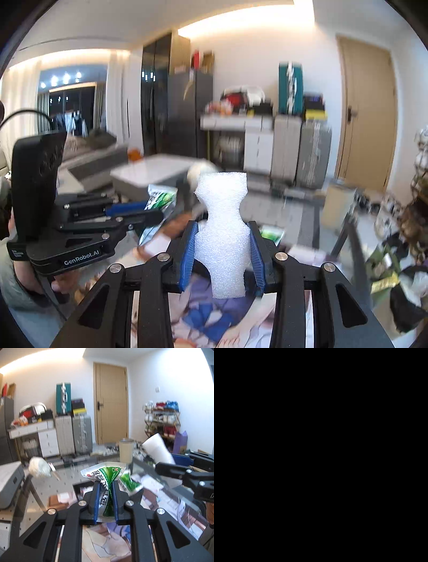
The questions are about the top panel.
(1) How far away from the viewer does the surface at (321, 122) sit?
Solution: ~146.0 centimeters
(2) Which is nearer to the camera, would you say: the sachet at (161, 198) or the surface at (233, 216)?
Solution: the surface at (233, 216)
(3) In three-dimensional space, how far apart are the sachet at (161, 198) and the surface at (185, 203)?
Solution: ~38.8 centimeters
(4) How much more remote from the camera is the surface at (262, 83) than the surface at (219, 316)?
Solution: ~172.5 centimeters
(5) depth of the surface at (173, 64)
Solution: ~200.0 centimeters
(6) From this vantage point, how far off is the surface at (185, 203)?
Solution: ~54.9 centimeters
